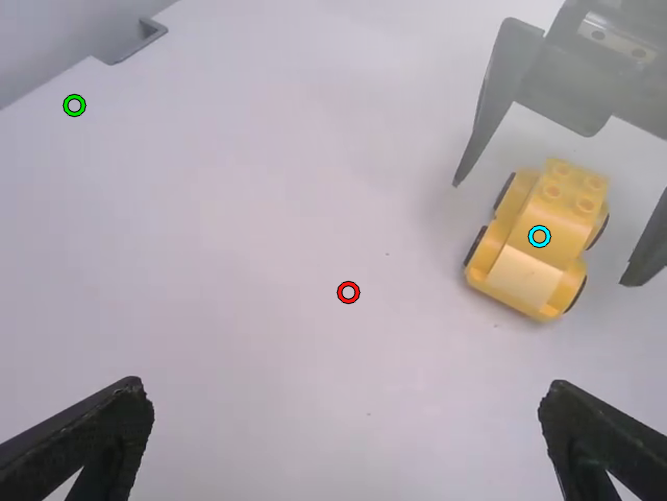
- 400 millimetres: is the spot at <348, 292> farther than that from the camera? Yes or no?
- no
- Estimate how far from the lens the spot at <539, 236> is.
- Depth: 205 millimetres.
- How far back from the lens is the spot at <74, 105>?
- Maybe 324 millimetres.
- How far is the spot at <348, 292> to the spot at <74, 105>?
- Somewhere around 274 millimetres.
